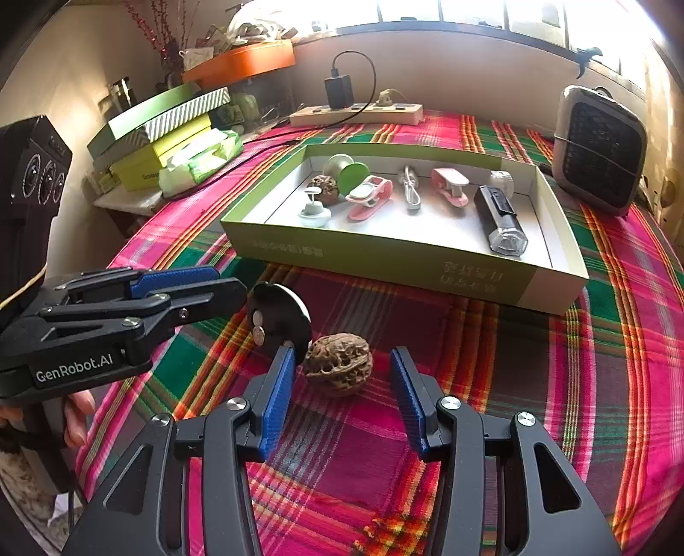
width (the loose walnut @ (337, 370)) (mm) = 30
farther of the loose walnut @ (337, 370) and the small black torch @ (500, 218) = small black torch
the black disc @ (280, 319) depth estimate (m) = 0.13
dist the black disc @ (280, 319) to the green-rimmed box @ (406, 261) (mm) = 73
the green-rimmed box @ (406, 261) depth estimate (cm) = 14
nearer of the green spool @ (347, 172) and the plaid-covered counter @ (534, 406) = plaid-covered counter
